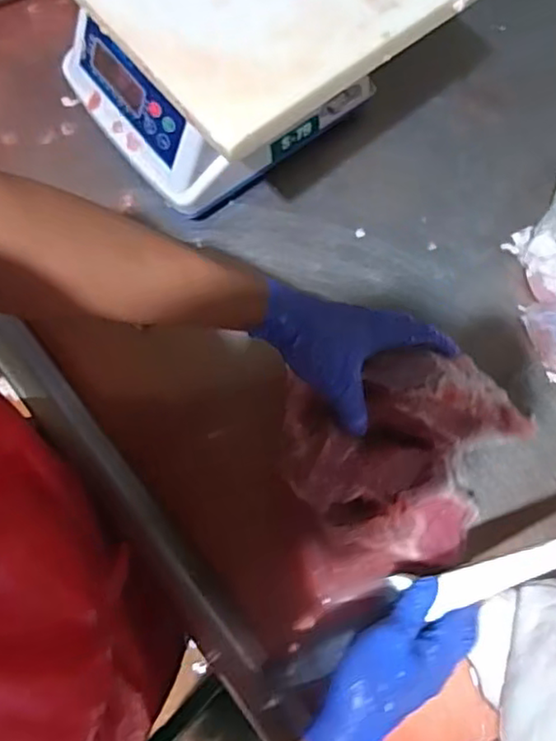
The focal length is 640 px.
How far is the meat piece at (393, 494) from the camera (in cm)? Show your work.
Endpoints: (377, 355), (377, 588)
True size: about 19.8 cm
Size in pixels = 588 - 355 = 233 px
Depth = focal length * true size / size in pixels = 640 * 19.8 / 233 = 54.4 cm
